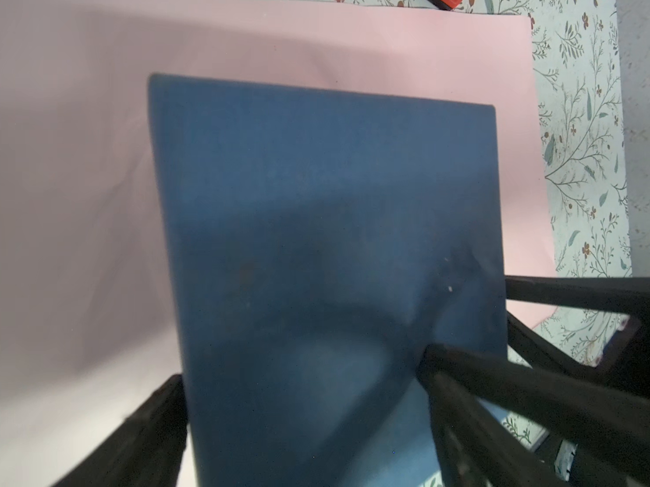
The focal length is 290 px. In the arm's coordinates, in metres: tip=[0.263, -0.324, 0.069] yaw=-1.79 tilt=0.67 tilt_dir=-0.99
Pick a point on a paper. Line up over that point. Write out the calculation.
Paper: pixel (47, 345)
Going straight down, the gripper lands at: (310, 391)
Offset right in the image ≈ -0.078 m
Offset up in the image ≈ 0.006 m
Image right, in the arm's axes = (cos(yaw), sin(yaw)) = (cos(-1.79), sin(-1.79)) = (-0.217, -0.976)
Image up, in the arm's axes = (-sin(yaw), cos(yaw)) = (0.976, -0.217)
Move = offset right × image right + offset up × image up = -0.078 × (-0.217, -0.976) + 0.006 × (0.976, -0.217) = (0.023, 0.075) m
Target = tip + move = (0.263, -0.324) + (0.023, 0.075) = (0.286, -0.249) m
Distance to move = √(0.023² + 0.075²) = 0.078 m
Lined up before moving (within 0.02 m)? 0.078 ≥ 0.02, so no
